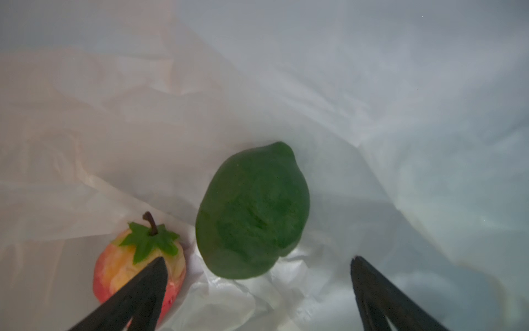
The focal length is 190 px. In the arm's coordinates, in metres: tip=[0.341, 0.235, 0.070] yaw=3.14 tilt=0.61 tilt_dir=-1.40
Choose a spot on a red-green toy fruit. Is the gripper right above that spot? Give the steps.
Red-green toy fruit: pixel (140, 244)
Going straight down, the gripper lands at: (265, 251)
Gap right in the picture ≈ -0.100 m
Gap up in the picture ≈ -0.002 m
Picture right, in the arm's axes = (cos(yaw), sin(yaw)) = (cos(3.14), sin(3.14)) = (-1.000, 0.002)
Picture up, in the arm's axes = (-sin(yaw), cos(yaw)) = (-0.002, -1.000)
Move = gap right × picture right + gap up × picture up = -0.100 × (-1.000, 0.002) + (-0.002) × (-0.002, -1.000) = (0.100, 0.002) m
New position = tip + move = (0.341, 0.235) + (0.100, 0.002) = (0.441, 0.237) m
Distance to move = √(0.100² + 0.002²) = 0.100 m
Lined up (within 0.02 m)? 0.100 ≥ 0.02, so no
